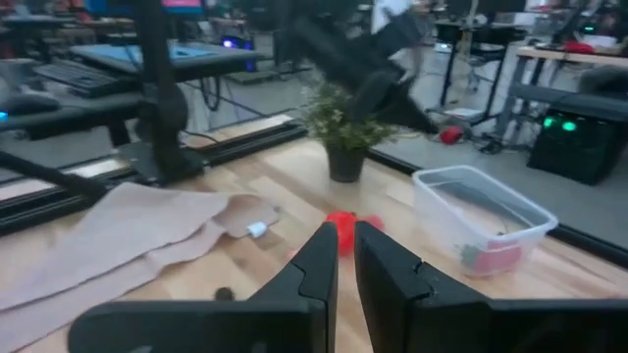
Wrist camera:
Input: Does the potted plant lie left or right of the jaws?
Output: right
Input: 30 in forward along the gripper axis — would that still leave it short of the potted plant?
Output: Nope
